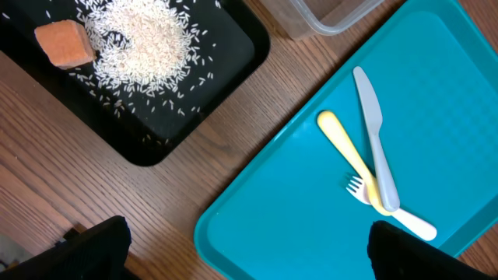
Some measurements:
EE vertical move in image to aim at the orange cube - up
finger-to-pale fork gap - 34.5 cm
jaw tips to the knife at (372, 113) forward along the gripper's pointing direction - 21.2 cm
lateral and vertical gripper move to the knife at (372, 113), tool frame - right: 14.6 cm; down: 3.1 cm
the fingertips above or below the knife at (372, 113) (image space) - below
